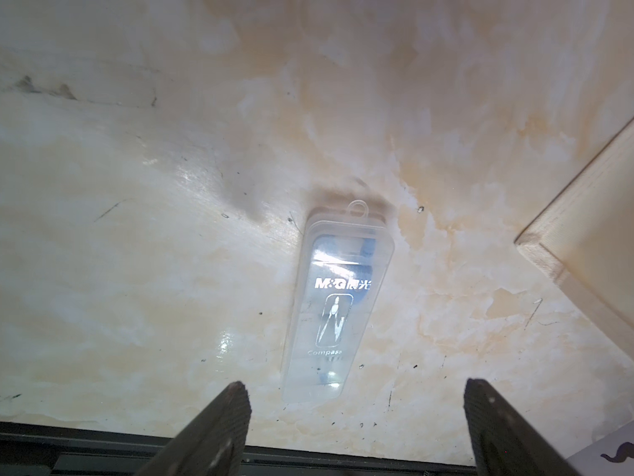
> Tell me the sideways distance I'd have to cover to line up with the case @ (336, 300).
Left: 0.008 m.
> Advance the TCP 0.11 m along its approach direction: would it remain short of the case @ (336, 300)?
No.
